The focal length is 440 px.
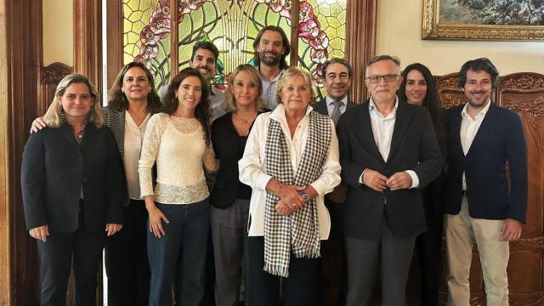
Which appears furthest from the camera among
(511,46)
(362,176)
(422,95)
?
(511,46)

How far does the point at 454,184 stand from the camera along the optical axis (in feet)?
8.20

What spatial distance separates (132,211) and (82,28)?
139 cm

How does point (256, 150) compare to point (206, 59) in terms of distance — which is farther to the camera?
point (206, 59)

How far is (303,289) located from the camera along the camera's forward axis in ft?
7.21

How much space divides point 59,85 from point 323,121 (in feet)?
4.57

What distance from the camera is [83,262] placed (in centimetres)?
234

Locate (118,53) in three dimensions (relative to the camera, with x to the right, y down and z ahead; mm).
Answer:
(-1106, -720, 3160)

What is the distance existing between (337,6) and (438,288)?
6.73 ft

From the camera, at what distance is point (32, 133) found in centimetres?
229

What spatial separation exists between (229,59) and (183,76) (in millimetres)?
900

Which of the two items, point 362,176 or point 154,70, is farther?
point 154,70

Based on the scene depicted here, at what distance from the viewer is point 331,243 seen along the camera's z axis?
2.85 m

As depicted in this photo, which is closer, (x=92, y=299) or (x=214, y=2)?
(x=92, y=299)

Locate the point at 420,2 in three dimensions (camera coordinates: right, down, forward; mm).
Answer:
(1051, -1069, 3105)

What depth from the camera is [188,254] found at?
236 centimetres

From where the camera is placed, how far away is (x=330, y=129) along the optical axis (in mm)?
2240

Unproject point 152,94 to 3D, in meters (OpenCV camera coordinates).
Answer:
(-0.71, -0.35, 2.61)

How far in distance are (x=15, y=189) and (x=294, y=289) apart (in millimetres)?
1949

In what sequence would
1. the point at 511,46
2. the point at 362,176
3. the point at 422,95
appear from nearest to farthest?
the point at 362,176, the point at 422,95, the point at 511,46

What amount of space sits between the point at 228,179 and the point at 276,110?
465mm

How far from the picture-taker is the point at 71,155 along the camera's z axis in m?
2.26

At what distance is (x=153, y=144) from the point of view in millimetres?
2301
